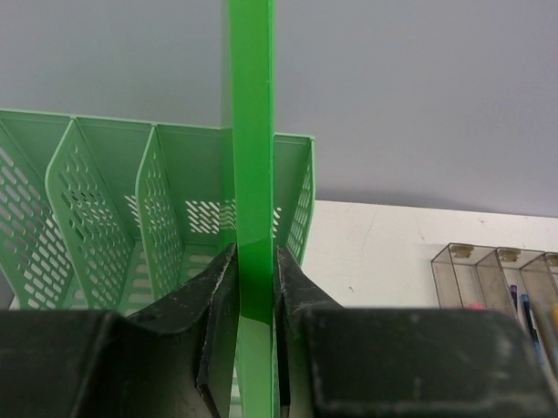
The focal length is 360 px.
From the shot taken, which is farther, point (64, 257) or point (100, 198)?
point (64, 257)

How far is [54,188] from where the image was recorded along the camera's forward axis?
0.33 meters

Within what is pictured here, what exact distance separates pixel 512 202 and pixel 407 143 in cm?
28.7

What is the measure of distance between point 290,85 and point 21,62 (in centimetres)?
34.0

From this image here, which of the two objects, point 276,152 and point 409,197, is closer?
point 276,152

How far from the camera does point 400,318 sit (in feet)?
0.11

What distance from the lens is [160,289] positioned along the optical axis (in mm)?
416

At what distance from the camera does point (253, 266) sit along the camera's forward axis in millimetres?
121

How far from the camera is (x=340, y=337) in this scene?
0.03 metres

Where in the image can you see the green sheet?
(251, 155)

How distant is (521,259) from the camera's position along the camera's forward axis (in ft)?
1.99

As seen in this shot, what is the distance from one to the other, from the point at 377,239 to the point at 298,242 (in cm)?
30.7

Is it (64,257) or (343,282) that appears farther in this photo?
(343,282)

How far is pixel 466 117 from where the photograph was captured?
1.669ft

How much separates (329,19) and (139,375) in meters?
0.42

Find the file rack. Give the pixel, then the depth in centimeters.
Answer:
(96, 210), 42.0 centimeters

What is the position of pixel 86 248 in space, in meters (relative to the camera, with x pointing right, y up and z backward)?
(-0.219, -0.045, -0.399)

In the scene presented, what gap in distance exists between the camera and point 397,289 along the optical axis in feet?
1.92

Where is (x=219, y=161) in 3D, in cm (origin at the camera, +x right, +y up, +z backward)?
(-6.9, 5.4, -41.2)
